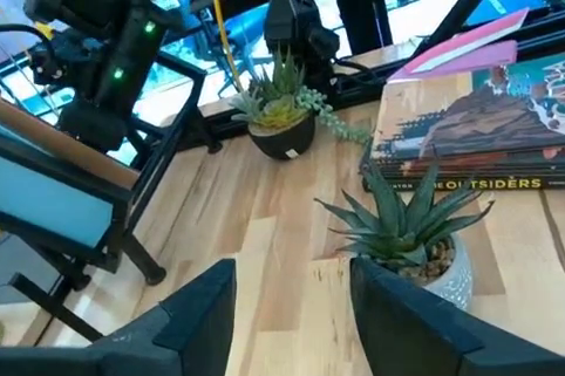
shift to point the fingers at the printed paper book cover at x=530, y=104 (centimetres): 28.1 to the right, then 2.9 up
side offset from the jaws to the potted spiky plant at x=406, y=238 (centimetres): 10.2 to the right
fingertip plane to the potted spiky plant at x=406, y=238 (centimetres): 16.7
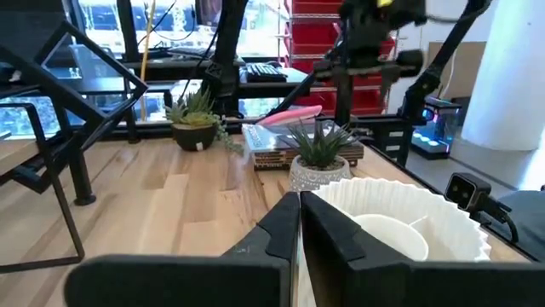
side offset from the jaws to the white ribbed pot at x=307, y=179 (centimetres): 3.9 to the right
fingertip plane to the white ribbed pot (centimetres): 29.2
